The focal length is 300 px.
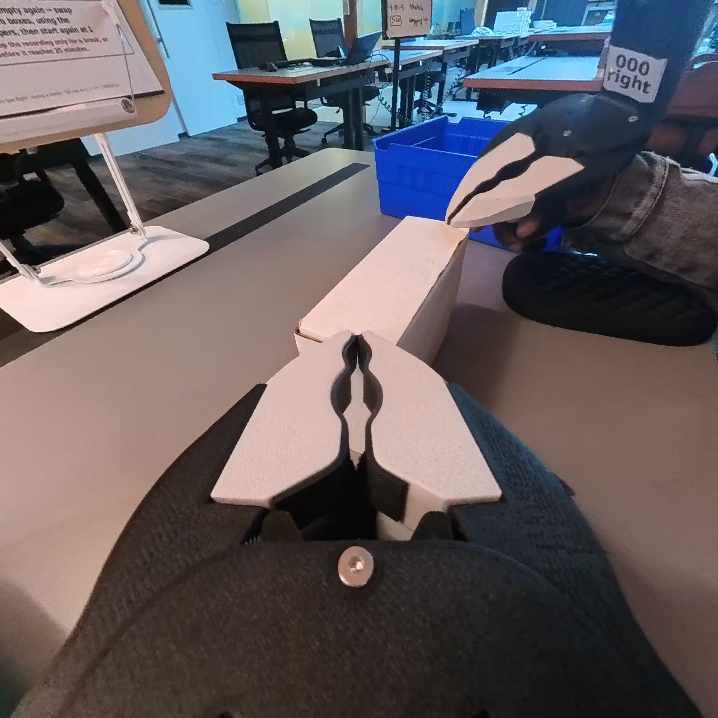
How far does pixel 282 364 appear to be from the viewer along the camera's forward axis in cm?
27.9

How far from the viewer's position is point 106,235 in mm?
2153

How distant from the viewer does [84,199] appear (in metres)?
2.68

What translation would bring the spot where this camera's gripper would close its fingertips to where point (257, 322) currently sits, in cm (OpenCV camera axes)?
(-10.8, -2.9, 17.9)

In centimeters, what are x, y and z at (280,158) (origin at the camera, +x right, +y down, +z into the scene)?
(-60.8, -155.6, 233.7)

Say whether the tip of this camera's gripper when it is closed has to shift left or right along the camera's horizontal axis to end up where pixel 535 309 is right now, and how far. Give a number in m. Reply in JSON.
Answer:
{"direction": "right", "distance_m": 0.178}

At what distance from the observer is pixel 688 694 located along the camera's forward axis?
5.28 inches

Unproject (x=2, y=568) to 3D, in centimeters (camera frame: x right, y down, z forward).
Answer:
(-20.8, 12.3, 17.6)

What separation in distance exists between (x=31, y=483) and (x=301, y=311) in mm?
248

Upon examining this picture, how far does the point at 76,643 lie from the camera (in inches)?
1.75

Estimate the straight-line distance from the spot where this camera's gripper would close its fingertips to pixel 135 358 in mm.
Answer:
262

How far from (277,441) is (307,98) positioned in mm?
2648

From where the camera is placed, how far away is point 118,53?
0.32m

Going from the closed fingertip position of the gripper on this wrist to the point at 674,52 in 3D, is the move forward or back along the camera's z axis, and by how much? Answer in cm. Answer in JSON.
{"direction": "forward", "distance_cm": 3.5}

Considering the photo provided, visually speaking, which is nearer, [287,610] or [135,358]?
[287,610]

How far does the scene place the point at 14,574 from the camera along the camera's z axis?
0.572ft

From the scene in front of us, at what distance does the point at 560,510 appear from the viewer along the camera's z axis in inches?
2.41

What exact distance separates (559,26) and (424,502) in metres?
7.16

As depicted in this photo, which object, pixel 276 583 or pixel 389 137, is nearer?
pixel 276 583

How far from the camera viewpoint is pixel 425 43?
3.56m

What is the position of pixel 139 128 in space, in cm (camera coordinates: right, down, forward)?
(-266.8, -280.4, 365.8)

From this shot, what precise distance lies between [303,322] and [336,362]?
0.06m

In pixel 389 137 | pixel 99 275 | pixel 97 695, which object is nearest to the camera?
pixel 97 695

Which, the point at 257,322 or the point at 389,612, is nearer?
the point at 389,612

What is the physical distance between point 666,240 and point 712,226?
0.03m

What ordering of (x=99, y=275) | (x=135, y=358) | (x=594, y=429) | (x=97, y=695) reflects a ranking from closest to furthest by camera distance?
(x=97, y=695) → (x=594, y=429) → (x=135, y=358) → (x=99, y=275)

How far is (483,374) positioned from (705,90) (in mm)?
2001
